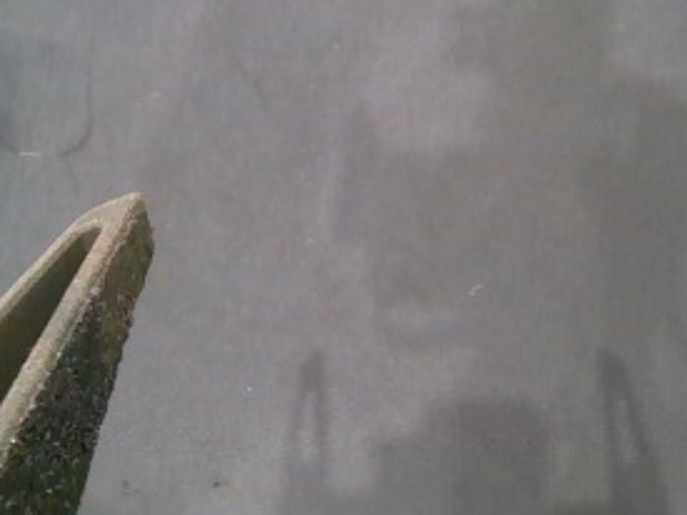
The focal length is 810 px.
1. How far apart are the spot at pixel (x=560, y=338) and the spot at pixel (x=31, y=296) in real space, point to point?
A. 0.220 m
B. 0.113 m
A
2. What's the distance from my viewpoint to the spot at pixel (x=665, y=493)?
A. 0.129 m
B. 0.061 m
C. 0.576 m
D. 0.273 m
D
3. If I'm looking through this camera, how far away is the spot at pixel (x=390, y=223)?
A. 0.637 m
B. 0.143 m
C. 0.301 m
C
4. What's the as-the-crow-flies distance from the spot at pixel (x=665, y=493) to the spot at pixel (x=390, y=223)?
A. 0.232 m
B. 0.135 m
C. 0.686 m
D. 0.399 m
B
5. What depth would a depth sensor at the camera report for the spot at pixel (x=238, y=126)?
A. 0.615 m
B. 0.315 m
B
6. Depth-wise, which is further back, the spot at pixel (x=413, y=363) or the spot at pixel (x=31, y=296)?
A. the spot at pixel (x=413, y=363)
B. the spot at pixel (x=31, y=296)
A
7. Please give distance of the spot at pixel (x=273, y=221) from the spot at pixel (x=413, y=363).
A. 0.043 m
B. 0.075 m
B
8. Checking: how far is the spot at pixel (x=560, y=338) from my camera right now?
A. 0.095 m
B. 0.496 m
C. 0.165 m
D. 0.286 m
D
